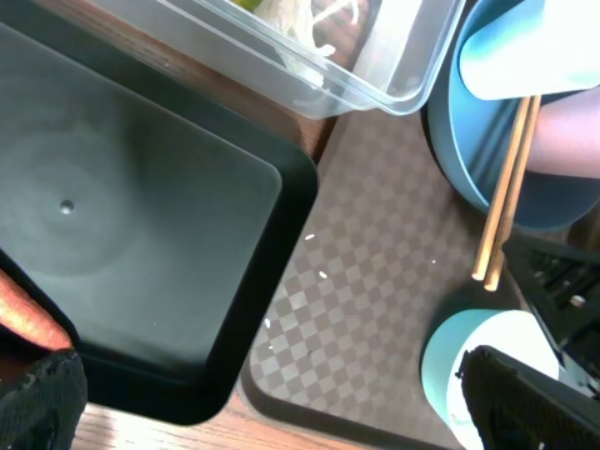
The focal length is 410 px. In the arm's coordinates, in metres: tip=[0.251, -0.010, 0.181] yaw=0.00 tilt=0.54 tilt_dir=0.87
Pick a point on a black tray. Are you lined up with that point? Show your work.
Black tray: pixel (124, 194)
Spot straight below the gripper: (167, 260)
Offset right in the picture ≈ -0.027 m
Offset up in the picture ≈ 0.044 m
Picture right, in the arm's axes = (cos(yaw), sin(yaw)) = (cos(0.00), sin(0.00)) = (1.000, 0.000)
Picture up, in the arm's axes = (-sin(yaw), cos(yaw)) = (0.000, 1.000)
Move = offset right × picture right + offset up × picture up = -0.027 × (1.000, 0.000) + 0.044 × (0.000, 1.000) = (-0.027, 0.044) m
Target = tip + move = (0.251, -0.010) + (-0.027, 0.044) = (0.224, 0.034) m
Distance to move = √((-0.027)² + 0.044²) = 0.052 m
Lined up (within 0.02 m)? 0.052 ≥ 0.02, so no
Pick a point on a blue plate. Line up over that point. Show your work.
Blue plate: pixel (471, 120)
Spot straight below the gripper: (167, 260)
Offset right in the picture ≈ 0.254 m
Offset up in the picture ≈ 0.113 m
Picture right, in the arm's axes = (cos(yaw), sin(yaw)) = (cos(0.00), sin(0.00)) = (1.000, 0.000)
Picture up, in the arm's axes = (-sin(yaw), cos(yaw)) = (0.000, 1.000)
Move = offset right × picture right + offset up × picture up = 0.254 × (1.000, 0.000) + 0.113 × (0.000, 1.000) = (0.254, 0.113) m
Target = tip + move = (0.251, -0.010) + (0.254, 0.113) = (0.505, 0.103) m
Distance to move = √(0.254² + 0.113²) = 0.278 m
Lined up to begin with (within 0.02 m)? 0.278 ≥ 0.02, so no
